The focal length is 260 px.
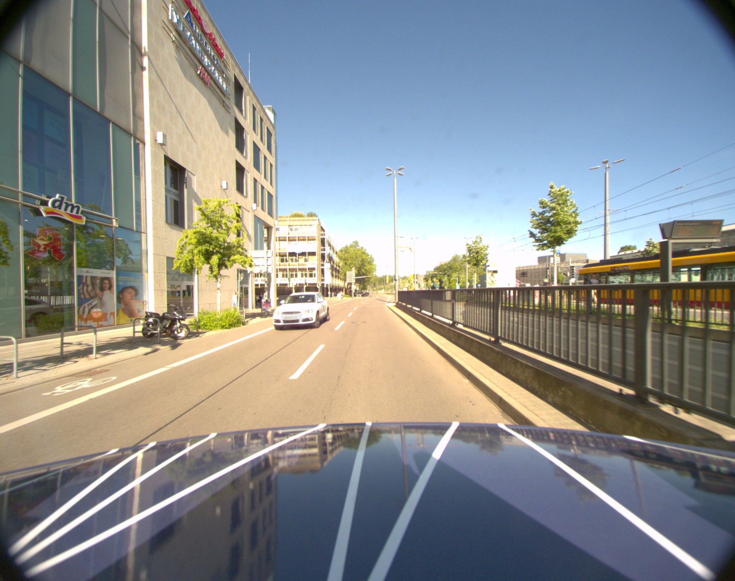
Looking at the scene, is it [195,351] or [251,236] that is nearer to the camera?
[195,351]

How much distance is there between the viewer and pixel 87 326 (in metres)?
10.2

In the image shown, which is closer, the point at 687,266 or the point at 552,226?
the point at 552,226

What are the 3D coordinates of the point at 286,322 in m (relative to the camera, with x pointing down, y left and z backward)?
(1.20, 3.40, -10.67)

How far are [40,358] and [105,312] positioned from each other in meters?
4.32

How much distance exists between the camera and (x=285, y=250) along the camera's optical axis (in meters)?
67.8

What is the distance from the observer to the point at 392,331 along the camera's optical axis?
35.1ft

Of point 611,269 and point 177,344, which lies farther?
point 611,269

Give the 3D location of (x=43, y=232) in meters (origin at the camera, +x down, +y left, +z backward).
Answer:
(-2.97, 15.88, -12.61)

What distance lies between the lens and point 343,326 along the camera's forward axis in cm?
1243

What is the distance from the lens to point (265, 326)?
1399 centimetres

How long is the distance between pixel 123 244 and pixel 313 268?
54.4 m

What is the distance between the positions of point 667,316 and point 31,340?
1499 cm

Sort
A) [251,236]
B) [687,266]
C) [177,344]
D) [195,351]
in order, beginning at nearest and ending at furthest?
[195,351] < [177,344] < [687,266] < [251,236]

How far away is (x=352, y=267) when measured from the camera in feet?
238

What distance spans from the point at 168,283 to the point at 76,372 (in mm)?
9281

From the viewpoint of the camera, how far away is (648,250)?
22544mm

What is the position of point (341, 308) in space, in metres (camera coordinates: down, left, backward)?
(1.49, 2.66, -25.22)

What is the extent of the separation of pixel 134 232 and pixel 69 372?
348 inches

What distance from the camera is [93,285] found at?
1047 centimetres

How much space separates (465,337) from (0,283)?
45.1ft

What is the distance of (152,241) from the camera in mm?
13023

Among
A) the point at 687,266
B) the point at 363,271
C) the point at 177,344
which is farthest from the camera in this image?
the point at 363,271
